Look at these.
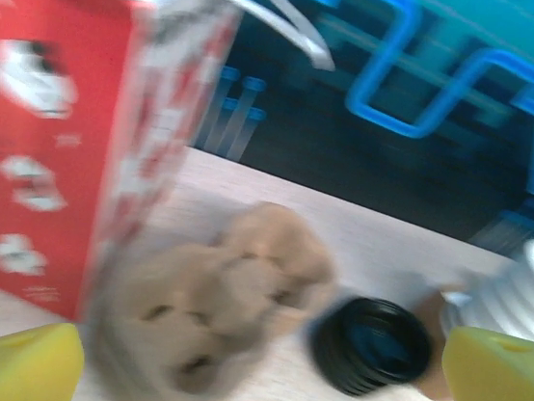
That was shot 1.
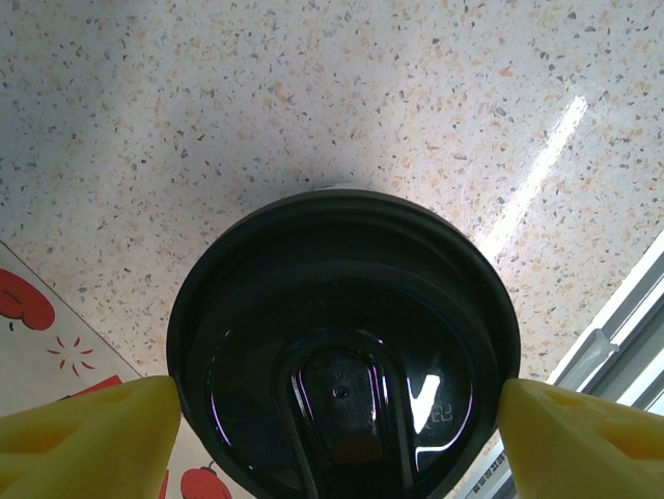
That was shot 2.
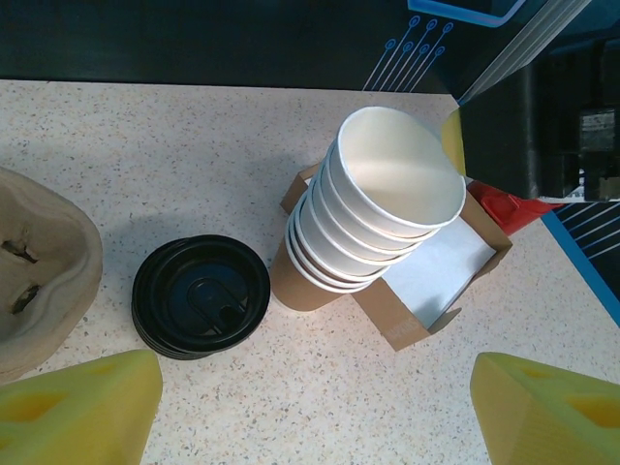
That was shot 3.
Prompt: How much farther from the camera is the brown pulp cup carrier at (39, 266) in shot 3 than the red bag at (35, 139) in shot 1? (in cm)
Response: 4.3 cm

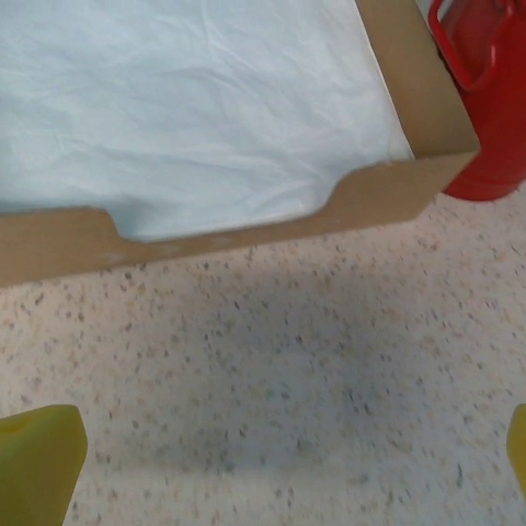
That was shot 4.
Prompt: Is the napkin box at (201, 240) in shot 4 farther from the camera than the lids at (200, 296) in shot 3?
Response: no

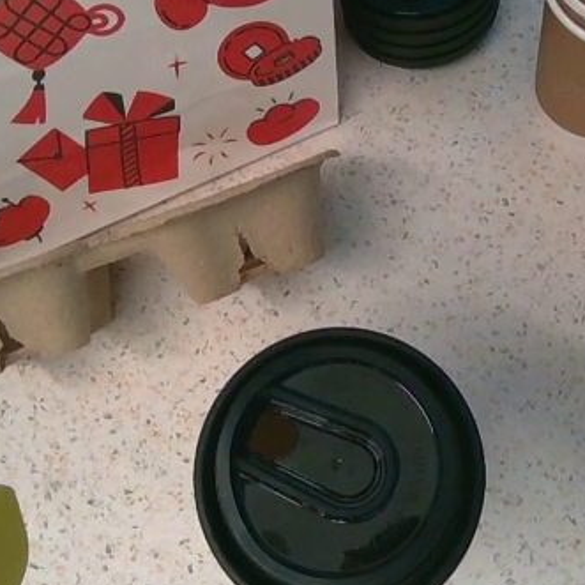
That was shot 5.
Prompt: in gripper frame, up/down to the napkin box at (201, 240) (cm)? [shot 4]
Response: up: 0.4 cm

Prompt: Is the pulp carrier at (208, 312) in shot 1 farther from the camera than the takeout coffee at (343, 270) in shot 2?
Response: yes

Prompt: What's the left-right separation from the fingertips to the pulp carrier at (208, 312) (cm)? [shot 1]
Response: left: 4.1 cm

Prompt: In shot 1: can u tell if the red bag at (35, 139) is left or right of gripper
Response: left

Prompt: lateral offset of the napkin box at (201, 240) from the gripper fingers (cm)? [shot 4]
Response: left: 3.8 cm

